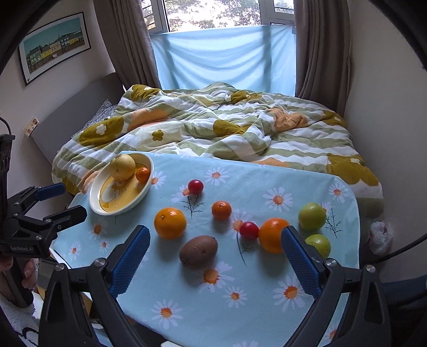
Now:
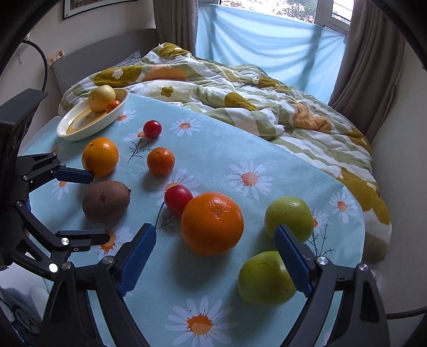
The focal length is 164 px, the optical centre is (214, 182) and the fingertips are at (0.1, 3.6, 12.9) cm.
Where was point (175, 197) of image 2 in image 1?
[248, 230]
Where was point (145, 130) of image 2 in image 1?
[190, 190]
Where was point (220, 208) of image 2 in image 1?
[280, 225]
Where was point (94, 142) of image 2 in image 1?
[164, 214]
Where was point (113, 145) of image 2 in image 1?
[178, 211]
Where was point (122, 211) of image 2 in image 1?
[216, 252]
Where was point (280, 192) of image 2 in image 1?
[299, 201]
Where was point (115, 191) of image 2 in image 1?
[208, 243]
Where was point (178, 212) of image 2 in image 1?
[254, 238]
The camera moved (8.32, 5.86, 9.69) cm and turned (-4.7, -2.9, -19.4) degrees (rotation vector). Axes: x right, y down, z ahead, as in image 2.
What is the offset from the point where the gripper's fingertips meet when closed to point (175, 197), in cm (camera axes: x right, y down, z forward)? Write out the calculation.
In image 1: (248, 230)
Lens distortion: small
Corrected for the turn = (248, 230) rotated by (4.7, 2.9, 19.4) degrees = (240, 226)
Parallax in x = 240 − 175 = 65 px
Pixels from centre = 240 − 214 = 26 px
Depth = (focal length × move right − pixels from centre × move ahead) ÷ parallax = (164 × 8.32 − 26 × 9.69) ÷ 65 = (1364.48 − 251.94) ÷ 65 = 1112.54 ÷ 65 = 17.1 cm
Right of the camera = (x − centre x) × depth ÷ focal length = (175 − 214) × 17.1 ÷ 164 = -4.1 cm
Down from the camera = (y − centre y) × depth ÷ focal length = (197 − 182) × 17.1 ÷ 164 = 1.6 cm
Offset = (right, down, depth) − fingertips = (-4.1, 1.6, 17.1) − (0.1, 3.6, 12.9) = (-4.2, -2.0, 4.2) cm
Between the fingers? no
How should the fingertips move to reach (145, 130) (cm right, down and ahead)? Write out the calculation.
In image 1: (190, 190)
Lens distortion: too large to triangulate
Depth by eye ≈ 23.8 cm
Right of the camera ≈ -11.0 cm
Down from the camera ≈ -8.4 cm
Offset = (right, down, depth) − fingertips = (-11.0, -8.4, 23.8) − (0.1, 3.6, 12.9) = (-11.1, -12.0, 10.9) cm
Between the fingers? no
